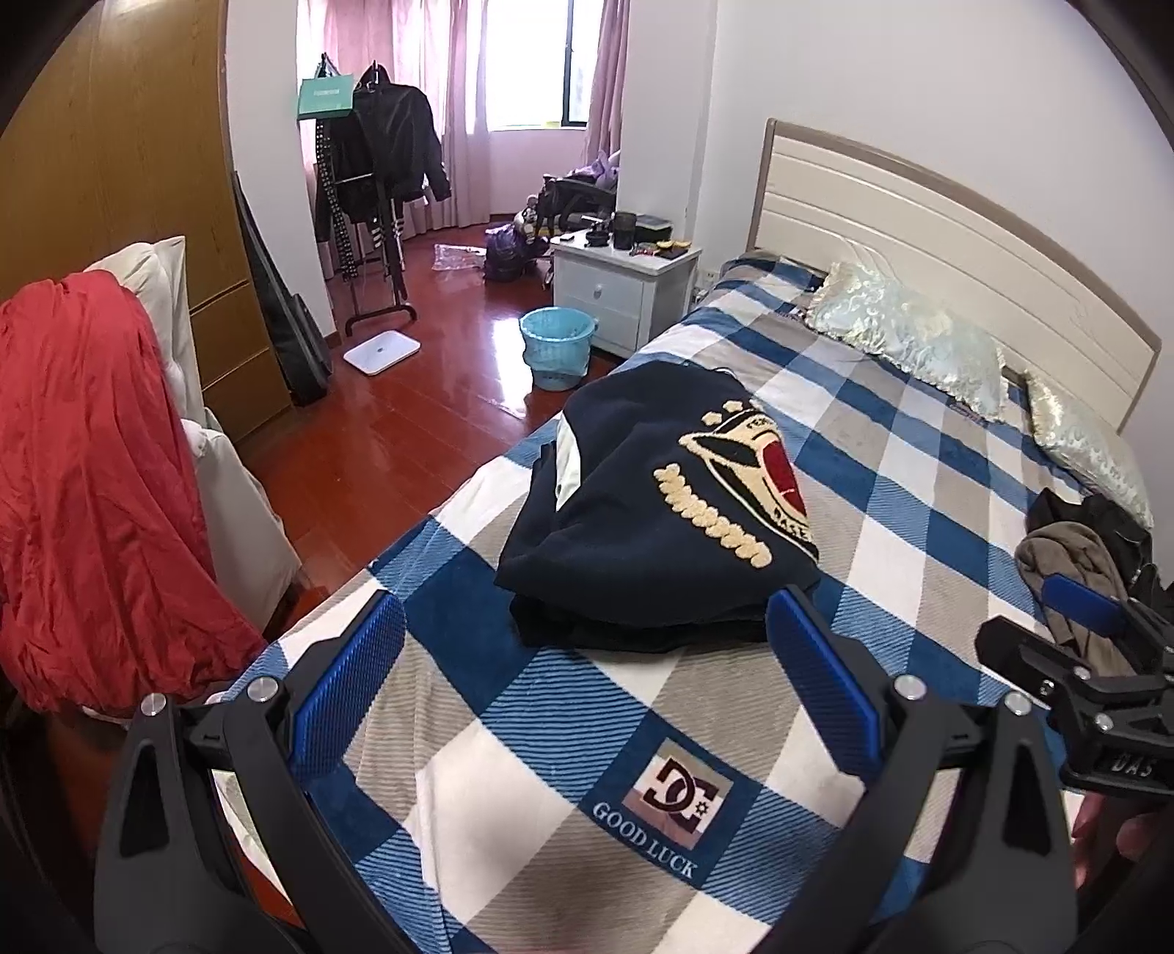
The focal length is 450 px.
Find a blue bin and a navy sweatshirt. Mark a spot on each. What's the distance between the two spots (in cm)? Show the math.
Blue bin: pixel (555, 346), depth ≈ 148.6 cm
Navy sweatshirt: pixel (661, 514), depth ≈ 41.6 cm
Offset in the image plane ≈ 50.0 cm
Depth offset = 148.6 − 41.6 = 107.0 cm
Straight-line distance = √(offset in the image plane² + depth offset²) = √(50.0² + 107.0²) = 118.1 cm
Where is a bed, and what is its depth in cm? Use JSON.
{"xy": [918, 456], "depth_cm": 77.2}
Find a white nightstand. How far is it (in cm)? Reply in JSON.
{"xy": [624, 279], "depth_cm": 146.3}
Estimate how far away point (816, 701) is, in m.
0.084
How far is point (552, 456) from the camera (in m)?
0.525
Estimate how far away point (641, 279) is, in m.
1.421
